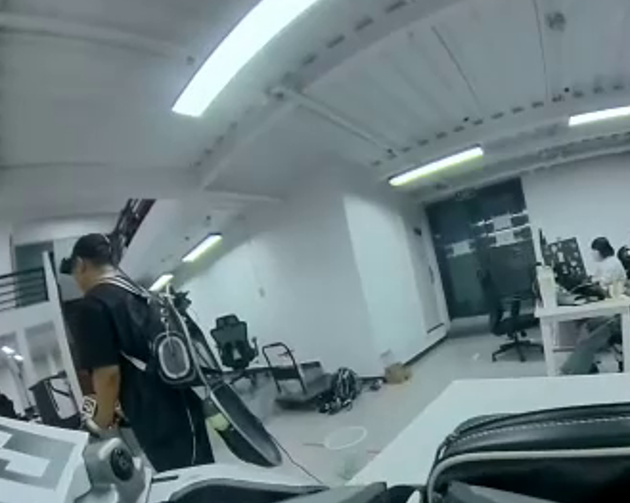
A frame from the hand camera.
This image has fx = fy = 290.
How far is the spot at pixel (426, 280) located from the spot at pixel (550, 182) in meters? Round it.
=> 2.6
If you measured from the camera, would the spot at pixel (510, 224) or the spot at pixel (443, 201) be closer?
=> spot at pixel (510, 224)
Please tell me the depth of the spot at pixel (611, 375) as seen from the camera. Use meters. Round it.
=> 0.4
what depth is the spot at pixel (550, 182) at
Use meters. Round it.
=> 3.6
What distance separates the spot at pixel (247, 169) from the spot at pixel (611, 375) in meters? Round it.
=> 3.8
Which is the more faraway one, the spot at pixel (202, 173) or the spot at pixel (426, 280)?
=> spot at pixel (426, 280)
